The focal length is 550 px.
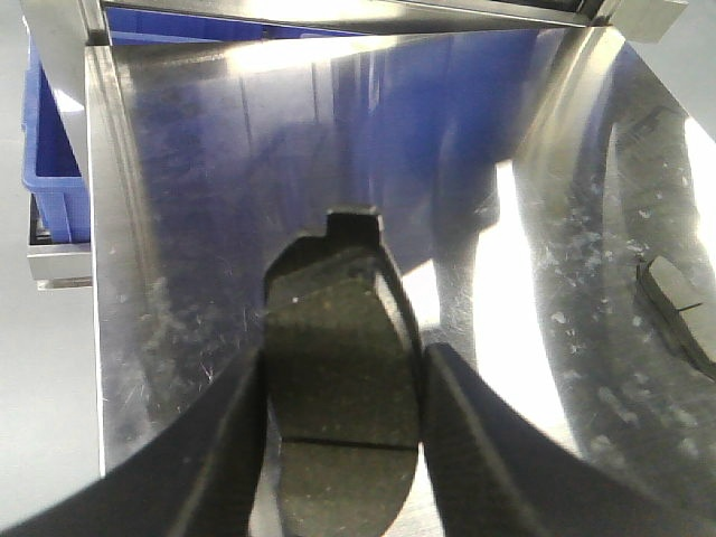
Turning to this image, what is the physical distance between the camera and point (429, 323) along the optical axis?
1.331 feet

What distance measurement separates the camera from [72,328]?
42.88 inches

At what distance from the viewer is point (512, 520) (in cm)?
6.4

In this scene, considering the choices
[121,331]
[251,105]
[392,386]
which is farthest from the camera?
[251,105]

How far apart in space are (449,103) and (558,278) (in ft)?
0.708

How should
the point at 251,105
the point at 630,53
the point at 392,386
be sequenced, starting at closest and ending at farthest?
the point at 392,386 → the point at 251,105 → the point at 630,53

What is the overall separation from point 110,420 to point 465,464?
1.007 ft

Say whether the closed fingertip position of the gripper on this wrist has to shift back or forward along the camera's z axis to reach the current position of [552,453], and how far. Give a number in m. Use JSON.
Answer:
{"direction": "back", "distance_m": 0.044}

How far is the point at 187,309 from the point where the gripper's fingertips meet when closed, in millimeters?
289

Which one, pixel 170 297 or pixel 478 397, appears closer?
pixel 478 397

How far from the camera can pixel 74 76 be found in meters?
0.555

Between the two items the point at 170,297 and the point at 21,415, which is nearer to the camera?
the point at 170,297

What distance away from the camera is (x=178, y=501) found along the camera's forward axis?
63 mm

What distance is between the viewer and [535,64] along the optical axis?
24.55 inches

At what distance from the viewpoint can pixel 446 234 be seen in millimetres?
460

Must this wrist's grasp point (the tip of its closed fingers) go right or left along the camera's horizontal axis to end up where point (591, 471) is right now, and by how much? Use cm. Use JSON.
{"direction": "right", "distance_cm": 3.2}

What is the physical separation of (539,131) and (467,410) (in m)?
0.519

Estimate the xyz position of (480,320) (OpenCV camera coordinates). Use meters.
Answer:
(0.102, 0.058, 0.414)

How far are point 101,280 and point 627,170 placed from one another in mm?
477

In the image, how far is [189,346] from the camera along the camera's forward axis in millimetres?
371

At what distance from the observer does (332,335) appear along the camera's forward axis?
11.1 centimetres

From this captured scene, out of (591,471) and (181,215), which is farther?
(181,215)

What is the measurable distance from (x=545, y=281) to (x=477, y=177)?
116mm

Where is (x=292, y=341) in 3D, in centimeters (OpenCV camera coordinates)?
(-1.1, 2.0, 11.2)

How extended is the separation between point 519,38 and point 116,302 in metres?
0.530

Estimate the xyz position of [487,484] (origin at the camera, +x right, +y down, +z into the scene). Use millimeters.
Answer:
(19, 32, 75)

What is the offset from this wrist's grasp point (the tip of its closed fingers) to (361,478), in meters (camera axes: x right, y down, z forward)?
(0.004, 0.022, 0.003)
